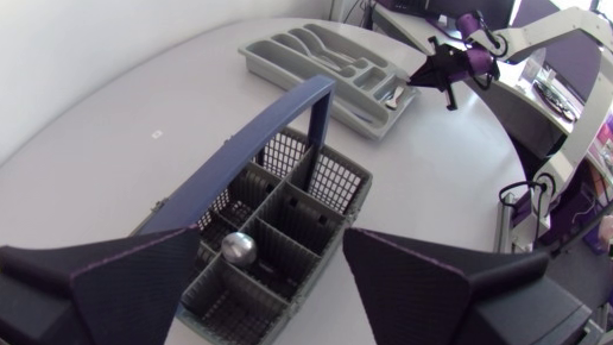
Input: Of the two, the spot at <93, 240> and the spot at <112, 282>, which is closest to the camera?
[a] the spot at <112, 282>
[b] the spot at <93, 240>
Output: [a] the spot at <112, 282>
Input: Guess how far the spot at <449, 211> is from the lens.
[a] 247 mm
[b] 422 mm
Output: [b] 422 mm
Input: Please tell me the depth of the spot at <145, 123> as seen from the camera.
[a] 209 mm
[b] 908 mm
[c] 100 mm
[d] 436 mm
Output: [d] 436 mm
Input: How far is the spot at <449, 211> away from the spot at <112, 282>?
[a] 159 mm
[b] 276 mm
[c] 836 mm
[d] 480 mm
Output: [d] 480 mm
